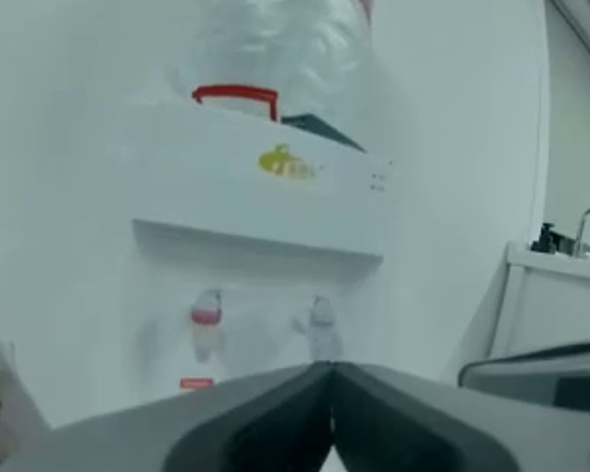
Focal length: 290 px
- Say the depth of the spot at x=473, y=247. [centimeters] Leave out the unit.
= 77.7
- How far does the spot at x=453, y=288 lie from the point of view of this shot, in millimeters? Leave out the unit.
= 762
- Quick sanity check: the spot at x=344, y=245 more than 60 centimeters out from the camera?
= No.
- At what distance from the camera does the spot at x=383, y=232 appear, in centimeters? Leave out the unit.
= 30.5
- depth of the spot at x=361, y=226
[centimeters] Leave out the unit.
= 29.5
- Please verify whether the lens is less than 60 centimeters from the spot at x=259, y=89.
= Yes.
